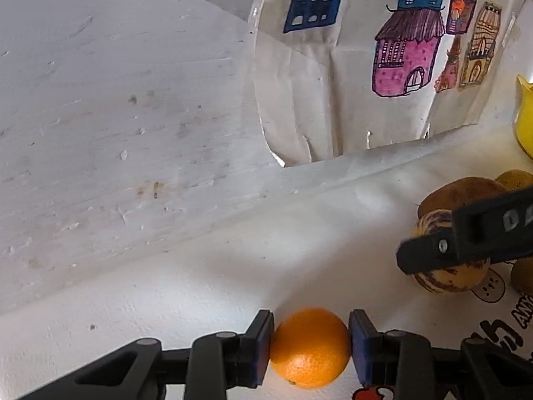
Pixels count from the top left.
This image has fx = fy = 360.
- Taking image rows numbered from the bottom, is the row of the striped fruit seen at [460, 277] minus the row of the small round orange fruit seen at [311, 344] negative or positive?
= positive
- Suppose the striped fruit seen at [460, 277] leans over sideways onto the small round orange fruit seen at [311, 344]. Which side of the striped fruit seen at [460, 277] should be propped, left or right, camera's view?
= left
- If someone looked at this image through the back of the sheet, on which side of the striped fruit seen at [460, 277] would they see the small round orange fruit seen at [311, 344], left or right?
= right
